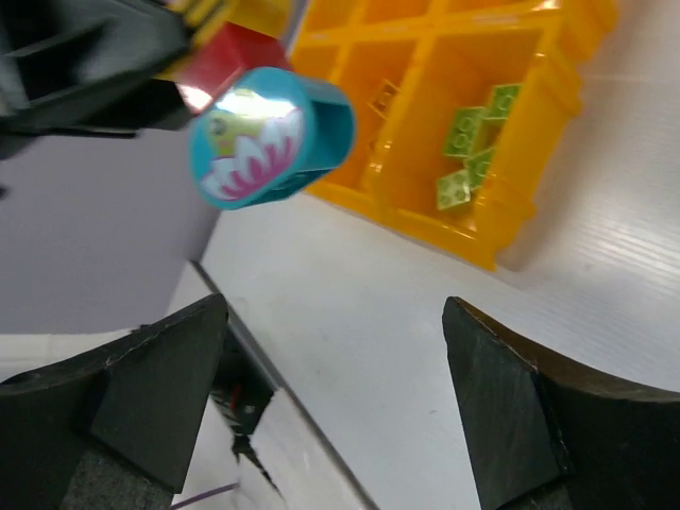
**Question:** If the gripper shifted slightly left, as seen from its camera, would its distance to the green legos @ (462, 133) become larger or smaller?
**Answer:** Larger.

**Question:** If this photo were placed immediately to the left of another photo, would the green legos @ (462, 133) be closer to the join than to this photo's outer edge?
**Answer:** Yes.

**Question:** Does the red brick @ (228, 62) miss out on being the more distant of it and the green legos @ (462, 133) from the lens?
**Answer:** Yes.

